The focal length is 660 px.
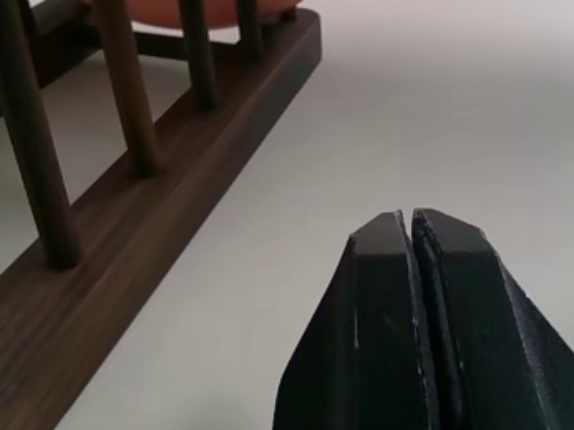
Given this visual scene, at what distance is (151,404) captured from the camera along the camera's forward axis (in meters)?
0.150

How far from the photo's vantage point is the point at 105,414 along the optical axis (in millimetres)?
148

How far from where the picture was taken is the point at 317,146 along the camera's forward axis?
0.751 ft

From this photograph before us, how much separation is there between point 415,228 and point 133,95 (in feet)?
0.345

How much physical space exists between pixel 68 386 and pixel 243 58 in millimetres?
138

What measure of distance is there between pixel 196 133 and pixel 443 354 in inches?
5.96

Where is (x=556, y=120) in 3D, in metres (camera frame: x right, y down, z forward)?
(0.101, -0.035, 0.234)

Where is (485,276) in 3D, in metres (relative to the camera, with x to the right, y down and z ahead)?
(0.023, 0.007, 0.074)

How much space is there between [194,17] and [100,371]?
10.4cm

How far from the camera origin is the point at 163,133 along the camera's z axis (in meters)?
0.206

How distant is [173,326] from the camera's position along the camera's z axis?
0.167 m

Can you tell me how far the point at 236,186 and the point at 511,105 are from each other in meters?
0.113

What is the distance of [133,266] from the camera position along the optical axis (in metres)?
0.165

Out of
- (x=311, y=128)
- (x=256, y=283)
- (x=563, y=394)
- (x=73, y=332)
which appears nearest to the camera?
(x=563, y=394)

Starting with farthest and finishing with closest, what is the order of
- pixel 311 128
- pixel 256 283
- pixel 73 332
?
pixel 311 128 > pixel 256 283 > pixel 73 332

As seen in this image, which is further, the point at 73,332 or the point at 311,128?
the point at 311,128

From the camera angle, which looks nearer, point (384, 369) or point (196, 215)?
point (384, 369)

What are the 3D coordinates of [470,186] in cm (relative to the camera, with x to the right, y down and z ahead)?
(5.9, -0.9, 20.5)

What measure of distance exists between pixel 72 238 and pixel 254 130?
86 millimetres

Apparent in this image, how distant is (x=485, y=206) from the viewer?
197mm

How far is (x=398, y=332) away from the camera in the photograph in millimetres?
68

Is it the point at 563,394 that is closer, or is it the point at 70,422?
the point at 563,394

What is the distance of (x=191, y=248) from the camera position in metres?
0.190
